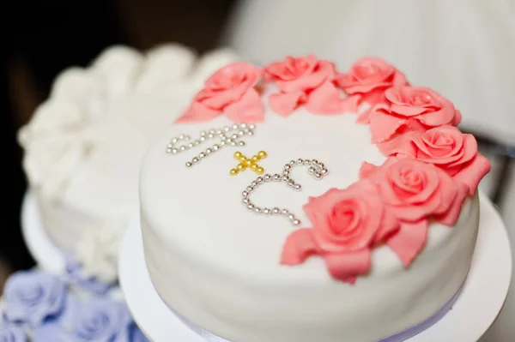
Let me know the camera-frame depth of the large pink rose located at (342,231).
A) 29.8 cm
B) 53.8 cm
B) 53.8 cm
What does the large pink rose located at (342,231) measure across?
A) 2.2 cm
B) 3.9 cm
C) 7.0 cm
C) 7.0 cm
